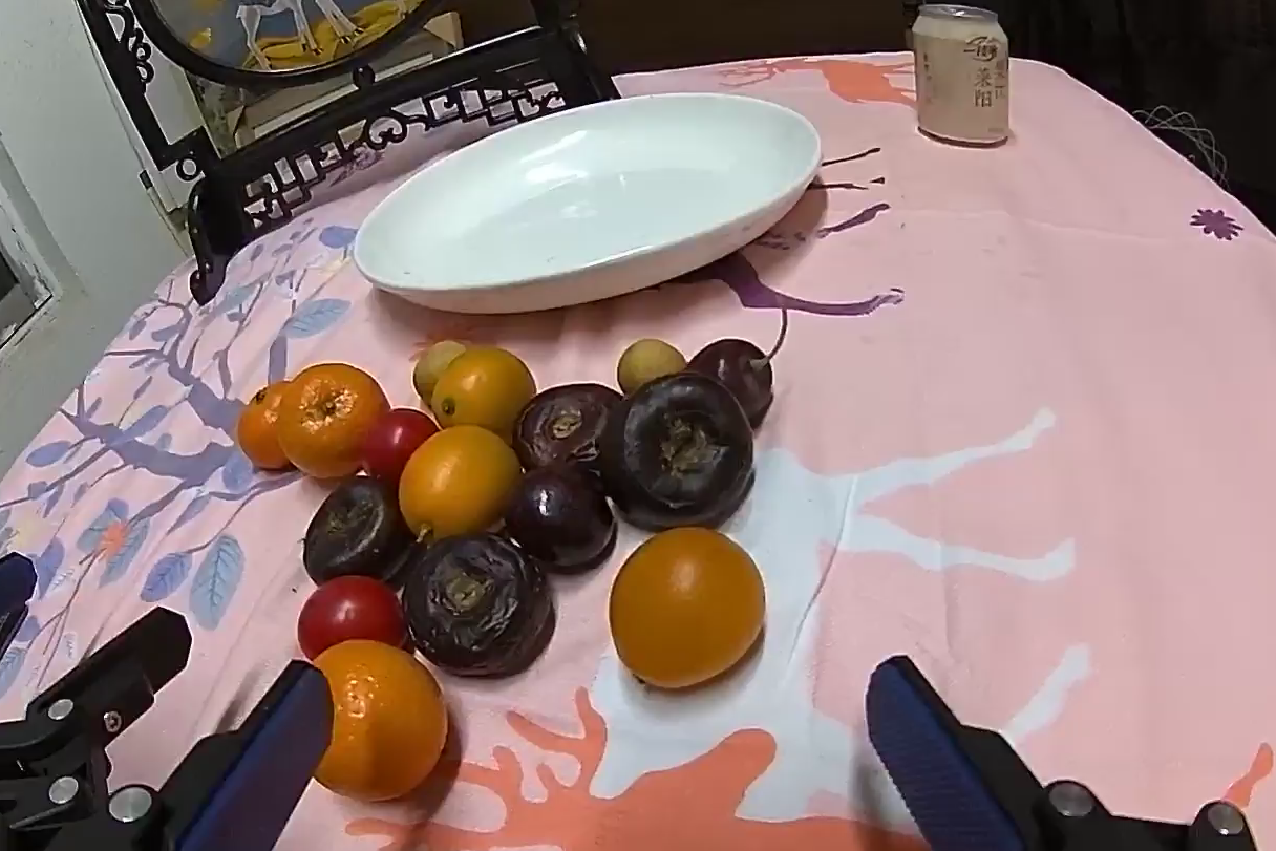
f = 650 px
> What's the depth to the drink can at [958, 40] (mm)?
About 275 mm from the camera.
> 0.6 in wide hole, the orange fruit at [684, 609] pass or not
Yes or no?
no
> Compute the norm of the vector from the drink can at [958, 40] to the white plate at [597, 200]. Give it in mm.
Approximately 249 mm.
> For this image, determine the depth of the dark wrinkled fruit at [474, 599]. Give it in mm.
I'd estimate 164 mm.
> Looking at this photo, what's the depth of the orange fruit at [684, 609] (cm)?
13.6 cm or so.
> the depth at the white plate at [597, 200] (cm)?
Roughly 34.8 cm from the viewpoint.
